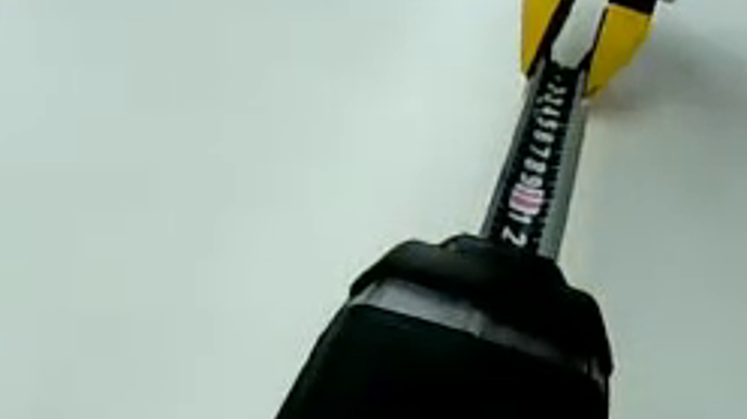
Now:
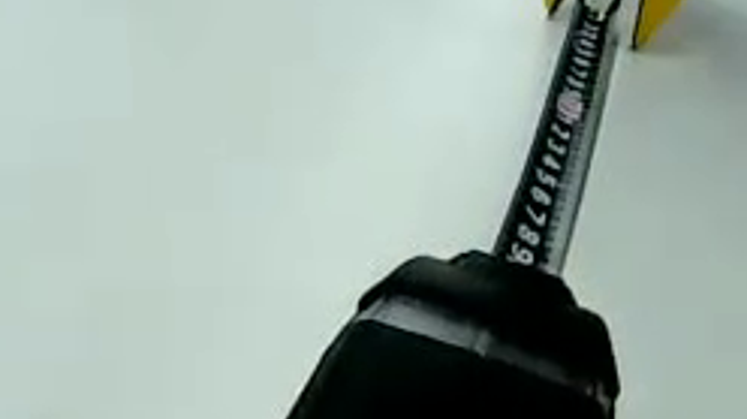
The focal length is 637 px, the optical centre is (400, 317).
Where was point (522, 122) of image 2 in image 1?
[508, 144]
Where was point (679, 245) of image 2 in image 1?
[659, 266]
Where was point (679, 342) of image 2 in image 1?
[659, 358]
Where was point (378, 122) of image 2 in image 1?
[368, 142]
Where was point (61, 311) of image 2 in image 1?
[58, 319]
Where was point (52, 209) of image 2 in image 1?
[48, 218]
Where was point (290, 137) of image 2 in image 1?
[283, 154]
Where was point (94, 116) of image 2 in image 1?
[90, 127]
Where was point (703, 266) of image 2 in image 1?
[682, 286]
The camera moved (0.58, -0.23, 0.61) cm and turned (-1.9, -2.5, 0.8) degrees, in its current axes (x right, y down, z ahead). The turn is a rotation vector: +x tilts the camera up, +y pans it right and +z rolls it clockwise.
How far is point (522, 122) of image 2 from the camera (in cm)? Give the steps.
Same point in image 1: (508, 144)
Lens distortion: too large to triangulate
Estimated depth ≈ 25.5 cm
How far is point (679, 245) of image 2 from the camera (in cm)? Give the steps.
Same point in image 1: (659, 266)
Lens distortion: too large to triangulate
Estimated depth ≈ 21.9 cm
